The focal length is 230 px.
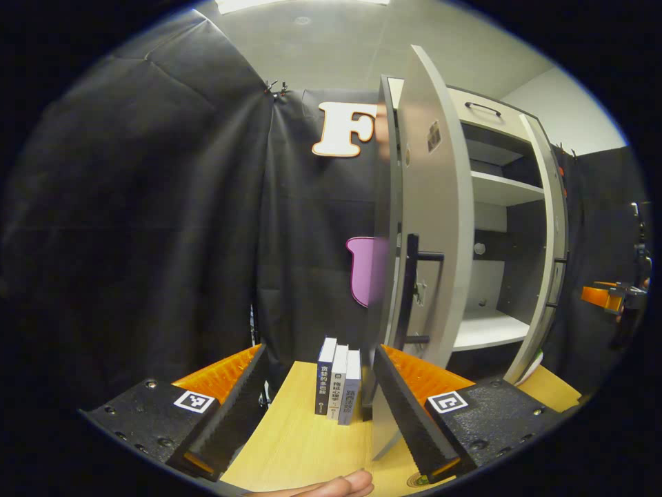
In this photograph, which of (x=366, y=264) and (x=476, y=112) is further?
(x=366, y=264)

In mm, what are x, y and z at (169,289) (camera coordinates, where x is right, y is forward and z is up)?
(-353, 383, -101)

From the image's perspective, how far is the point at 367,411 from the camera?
1.565 ft

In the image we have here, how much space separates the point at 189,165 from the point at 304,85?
2.336 ft

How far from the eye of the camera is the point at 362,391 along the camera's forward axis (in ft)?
1.56

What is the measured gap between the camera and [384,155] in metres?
0.47

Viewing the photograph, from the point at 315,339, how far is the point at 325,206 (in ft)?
1.89

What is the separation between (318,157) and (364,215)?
0.29 meters

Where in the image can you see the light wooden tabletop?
[296, 442]

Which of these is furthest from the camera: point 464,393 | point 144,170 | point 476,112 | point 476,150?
point 476,150

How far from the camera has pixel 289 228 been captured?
30.18 inches

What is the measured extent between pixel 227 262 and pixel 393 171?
506mm

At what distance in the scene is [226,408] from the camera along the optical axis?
61mm

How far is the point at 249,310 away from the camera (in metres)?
0.70

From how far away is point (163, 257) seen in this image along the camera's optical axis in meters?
0.37

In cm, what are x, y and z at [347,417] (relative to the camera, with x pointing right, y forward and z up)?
(5.2, 44.8, -54.4)

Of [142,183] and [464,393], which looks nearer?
[464,393]

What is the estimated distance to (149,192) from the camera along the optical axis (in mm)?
319
